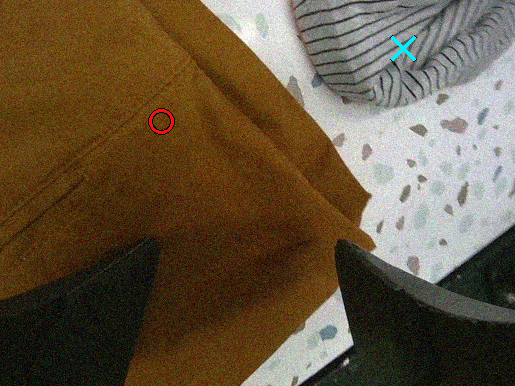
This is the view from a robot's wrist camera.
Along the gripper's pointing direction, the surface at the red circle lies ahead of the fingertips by 1.3 in.
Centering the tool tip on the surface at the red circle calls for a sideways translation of 1.4 in to the left.
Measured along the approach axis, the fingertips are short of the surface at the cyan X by 4.0 in.
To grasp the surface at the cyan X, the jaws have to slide right.
